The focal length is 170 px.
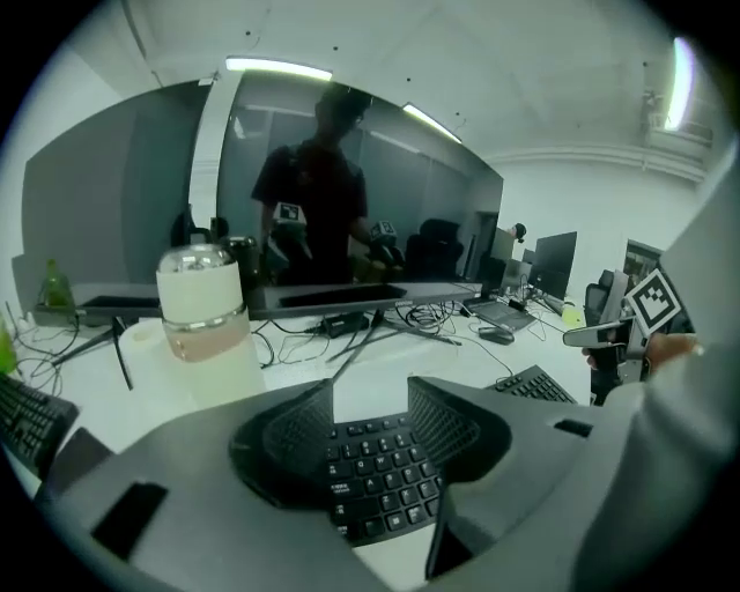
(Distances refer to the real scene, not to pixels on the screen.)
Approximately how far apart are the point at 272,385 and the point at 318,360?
0.317ft

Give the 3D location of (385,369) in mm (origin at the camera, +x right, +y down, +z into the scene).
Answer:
(25, 139, 309)

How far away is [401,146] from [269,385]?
44.1cm

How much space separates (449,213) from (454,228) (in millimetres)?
39

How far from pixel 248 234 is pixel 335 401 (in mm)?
262

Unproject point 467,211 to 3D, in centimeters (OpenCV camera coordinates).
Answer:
(22.0, -19.3, 35.1)

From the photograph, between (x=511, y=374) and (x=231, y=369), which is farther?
(x=511, y=374)

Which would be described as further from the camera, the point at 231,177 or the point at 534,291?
the point at 534,291

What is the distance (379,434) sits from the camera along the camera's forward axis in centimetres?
16.4

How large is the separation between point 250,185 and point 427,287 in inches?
14.14

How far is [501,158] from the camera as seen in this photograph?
7.381 ft

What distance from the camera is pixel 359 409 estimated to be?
0.22 metres

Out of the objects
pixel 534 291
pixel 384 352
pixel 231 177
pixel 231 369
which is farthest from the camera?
pixel 534 291

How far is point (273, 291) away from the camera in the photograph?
0.23 metres

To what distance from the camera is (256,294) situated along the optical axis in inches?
8.77

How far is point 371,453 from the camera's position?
142 millimetres

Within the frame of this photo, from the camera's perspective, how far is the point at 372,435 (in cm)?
16.2

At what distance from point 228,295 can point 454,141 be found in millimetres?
455

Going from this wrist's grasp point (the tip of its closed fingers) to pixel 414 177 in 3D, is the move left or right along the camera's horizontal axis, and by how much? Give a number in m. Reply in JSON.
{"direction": "right", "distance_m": 0.066}

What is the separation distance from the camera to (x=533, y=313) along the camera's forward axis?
2.317ft

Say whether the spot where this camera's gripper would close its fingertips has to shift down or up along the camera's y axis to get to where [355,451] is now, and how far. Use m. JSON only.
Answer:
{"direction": "down", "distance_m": 0.106}

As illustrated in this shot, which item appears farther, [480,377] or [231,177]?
[480,377]

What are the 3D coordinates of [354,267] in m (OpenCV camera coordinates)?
(-0.028, -0.044, 0.281)

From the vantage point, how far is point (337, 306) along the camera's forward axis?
28.6 cm

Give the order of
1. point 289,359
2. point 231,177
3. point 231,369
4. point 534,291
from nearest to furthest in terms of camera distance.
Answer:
point 231,369 → point 231,177 → point 289,359 → point 534,291

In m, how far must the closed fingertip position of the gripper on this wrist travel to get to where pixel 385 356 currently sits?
0.25

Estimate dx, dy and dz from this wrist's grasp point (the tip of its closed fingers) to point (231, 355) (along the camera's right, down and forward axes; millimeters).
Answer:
(-133, 1, 17)
